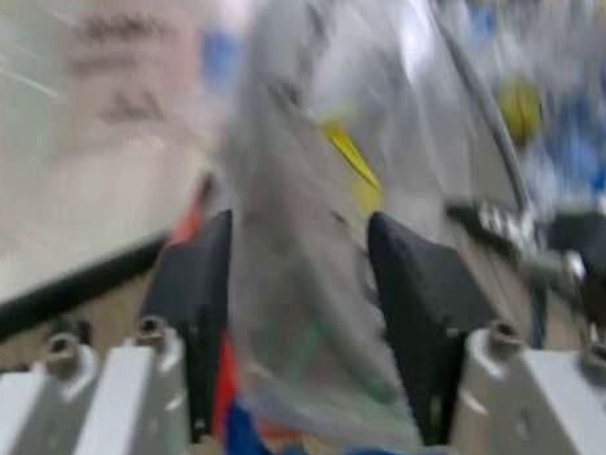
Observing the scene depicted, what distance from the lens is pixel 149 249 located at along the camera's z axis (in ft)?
1.945

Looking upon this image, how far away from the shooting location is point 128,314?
1.846 ft

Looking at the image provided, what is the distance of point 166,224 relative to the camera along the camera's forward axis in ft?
1.958

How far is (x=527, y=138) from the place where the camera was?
904 mm

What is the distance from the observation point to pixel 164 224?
594mm

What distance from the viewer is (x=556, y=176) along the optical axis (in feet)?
2.794
